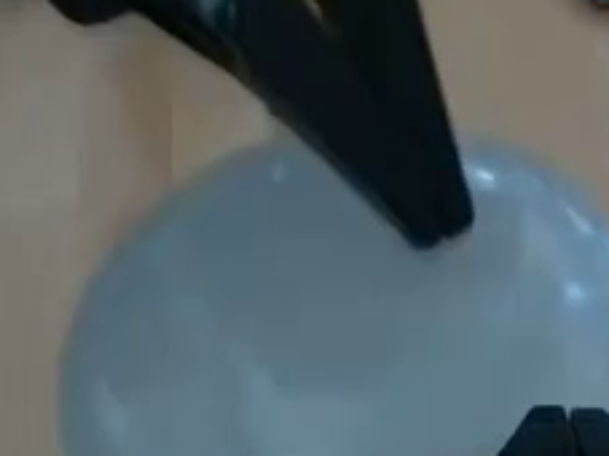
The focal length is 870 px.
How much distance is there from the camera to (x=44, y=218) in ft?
1.340

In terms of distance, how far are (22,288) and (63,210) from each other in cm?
4.3

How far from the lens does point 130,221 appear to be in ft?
1.308

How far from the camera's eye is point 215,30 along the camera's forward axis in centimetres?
13.7

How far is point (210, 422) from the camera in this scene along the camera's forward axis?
16.3cm

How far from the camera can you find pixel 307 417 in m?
0.159

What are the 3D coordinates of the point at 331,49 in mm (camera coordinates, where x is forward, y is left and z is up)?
(136, -5, 27)

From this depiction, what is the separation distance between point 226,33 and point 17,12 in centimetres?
41.8

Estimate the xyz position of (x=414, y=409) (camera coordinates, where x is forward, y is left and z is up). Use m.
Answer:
(0.153, -0.020, -0.032)

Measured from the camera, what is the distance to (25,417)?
13.39 inches

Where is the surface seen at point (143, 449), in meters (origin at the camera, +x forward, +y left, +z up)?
(0.163, 0.028, -0.040)

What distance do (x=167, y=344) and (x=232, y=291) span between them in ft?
0.050

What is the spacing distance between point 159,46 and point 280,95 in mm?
360

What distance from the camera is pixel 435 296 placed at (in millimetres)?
161

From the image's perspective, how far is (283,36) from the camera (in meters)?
0.135

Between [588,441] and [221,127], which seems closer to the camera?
[588,441]

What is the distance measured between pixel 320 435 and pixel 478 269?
0.042m

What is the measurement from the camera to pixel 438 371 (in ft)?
0.506
